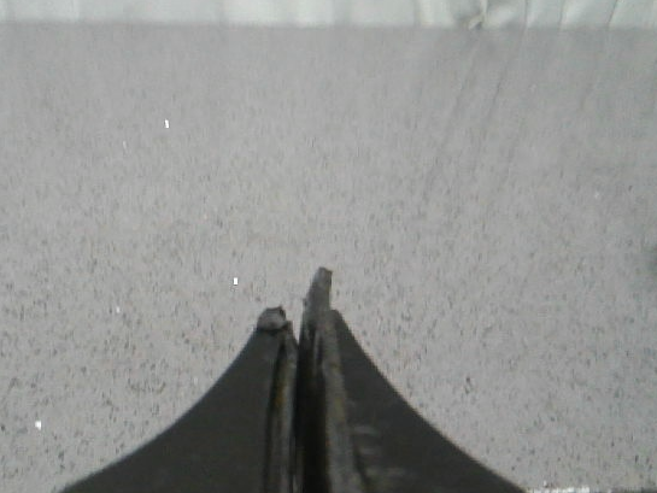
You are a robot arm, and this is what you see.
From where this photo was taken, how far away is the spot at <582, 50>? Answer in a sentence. Relative to the camera, the spot at <582, 50> sits at a depth of 73.1 centimeters.
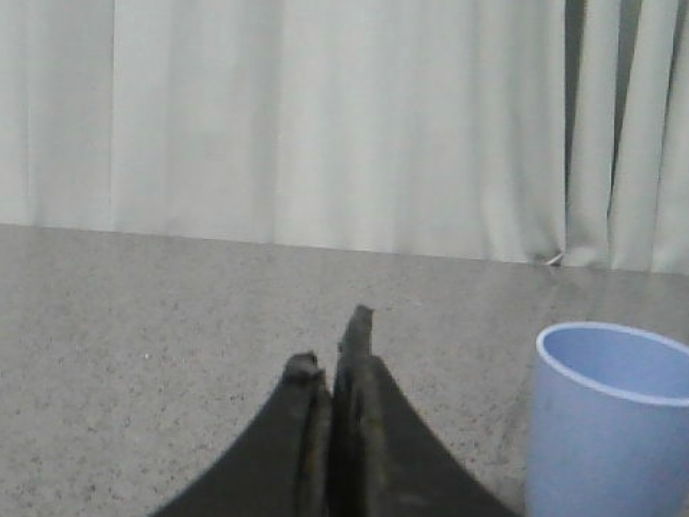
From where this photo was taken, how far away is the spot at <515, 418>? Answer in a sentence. Relative to the camera, the spot at <515, 418> sits at a depth of 47.6 centimeters.
